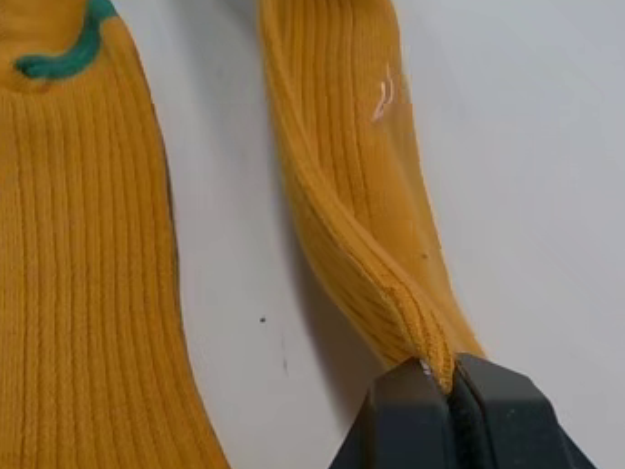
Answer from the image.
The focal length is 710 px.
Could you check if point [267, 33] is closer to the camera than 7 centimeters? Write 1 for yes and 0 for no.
0

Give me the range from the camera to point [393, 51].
approximately 18.5 centimeters

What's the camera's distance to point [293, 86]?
approximately 17.0 centimeters

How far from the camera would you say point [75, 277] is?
approximately 17.0 centimeters

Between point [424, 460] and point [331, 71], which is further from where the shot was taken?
point [331, 71]

